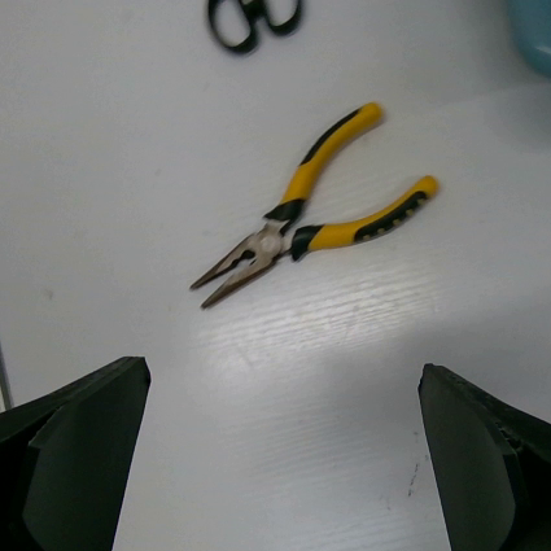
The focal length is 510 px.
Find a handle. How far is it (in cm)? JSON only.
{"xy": [316, 236], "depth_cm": 30.7}
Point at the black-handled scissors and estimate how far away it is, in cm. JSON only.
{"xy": [281, 29], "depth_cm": 32.4}
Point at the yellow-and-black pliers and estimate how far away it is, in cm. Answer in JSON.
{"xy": [265, 246], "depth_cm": 31.7}
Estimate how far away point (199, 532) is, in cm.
33.1
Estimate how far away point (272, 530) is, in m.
0.321
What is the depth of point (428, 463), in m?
0.303
